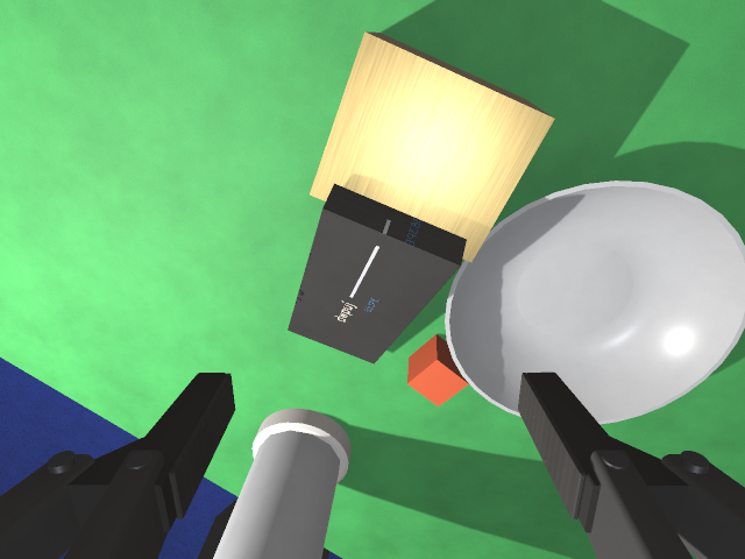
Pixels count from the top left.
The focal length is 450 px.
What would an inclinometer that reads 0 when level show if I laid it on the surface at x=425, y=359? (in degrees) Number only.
90
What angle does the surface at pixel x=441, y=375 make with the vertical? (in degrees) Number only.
90
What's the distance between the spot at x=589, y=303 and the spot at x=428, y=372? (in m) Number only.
0.124
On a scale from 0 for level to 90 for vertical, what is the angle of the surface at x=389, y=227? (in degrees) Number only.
60
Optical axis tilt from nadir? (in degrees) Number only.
29
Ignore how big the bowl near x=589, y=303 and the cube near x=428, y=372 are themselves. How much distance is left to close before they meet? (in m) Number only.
0.008
